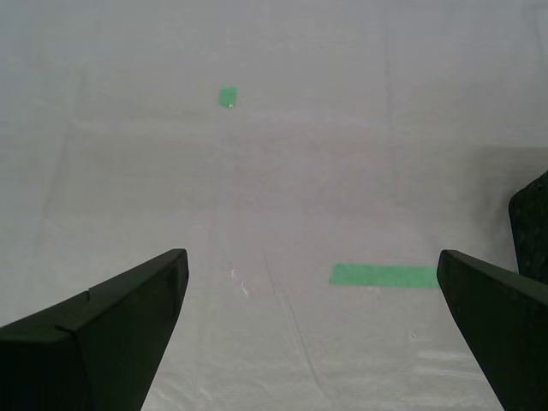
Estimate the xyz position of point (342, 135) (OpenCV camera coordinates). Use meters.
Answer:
(0.064, -0.076, 0.345)

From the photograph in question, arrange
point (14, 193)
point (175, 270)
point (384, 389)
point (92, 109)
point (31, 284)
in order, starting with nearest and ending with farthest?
point (175, 270)
point (384, 389)
point (31, 284)
point (14, 193)
point (92, 109)

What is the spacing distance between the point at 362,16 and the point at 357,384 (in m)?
0.39

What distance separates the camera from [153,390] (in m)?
0.27

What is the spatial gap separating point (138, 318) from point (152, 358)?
14mm

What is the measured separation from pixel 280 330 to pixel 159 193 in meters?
0.17

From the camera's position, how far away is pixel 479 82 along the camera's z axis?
1.184 ft

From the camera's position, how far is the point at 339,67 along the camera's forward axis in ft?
1.22

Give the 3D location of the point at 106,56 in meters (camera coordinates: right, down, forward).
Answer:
(-0.205, -0.180, 0.390)

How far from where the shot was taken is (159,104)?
0.36m

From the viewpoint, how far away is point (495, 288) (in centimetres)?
8.0

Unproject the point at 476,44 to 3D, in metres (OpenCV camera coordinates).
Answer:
(0.223, -0.188, 0.378)

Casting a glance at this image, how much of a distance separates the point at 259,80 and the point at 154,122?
0.403 ft

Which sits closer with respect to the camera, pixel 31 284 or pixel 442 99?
pixel 31 284

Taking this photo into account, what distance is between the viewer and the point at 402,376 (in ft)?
0.90

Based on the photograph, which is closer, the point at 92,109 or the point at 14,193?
the point at 14,193

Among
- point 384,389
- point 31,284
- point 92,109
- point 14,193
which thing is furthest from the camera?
point 92,109

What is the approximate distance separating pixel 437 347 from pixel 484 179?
167 millimetres

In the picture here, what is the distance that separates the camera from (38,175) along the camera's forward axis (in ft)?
1.12

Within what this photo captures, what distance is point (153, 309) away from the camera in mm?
83

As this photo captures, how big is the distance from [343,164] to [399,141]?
0.06 metres

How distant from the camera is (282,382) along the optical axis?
0.899ft
